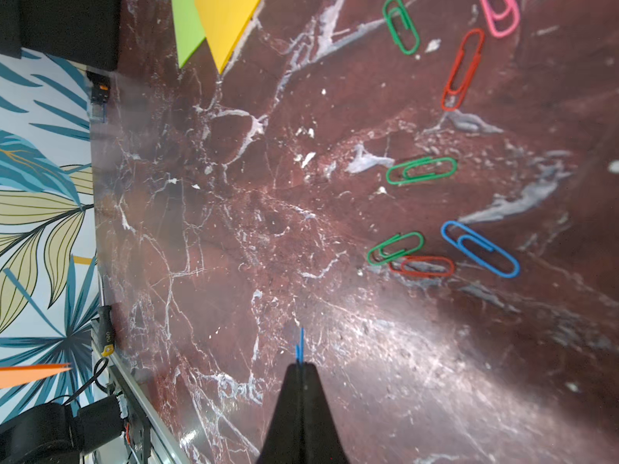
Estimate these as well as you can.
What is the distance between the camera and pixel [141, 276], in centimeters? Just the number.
37
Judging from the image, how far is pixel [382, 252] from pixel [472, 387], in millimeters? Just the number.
63
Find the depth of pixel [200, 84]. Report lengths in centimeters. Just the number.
23
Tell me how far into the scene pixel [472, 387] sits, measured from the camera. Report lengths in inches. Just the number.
4
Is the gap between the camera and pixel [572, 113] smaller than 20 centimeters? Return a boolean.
true
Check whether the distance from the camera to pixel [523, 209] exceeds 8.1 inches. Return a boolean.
false
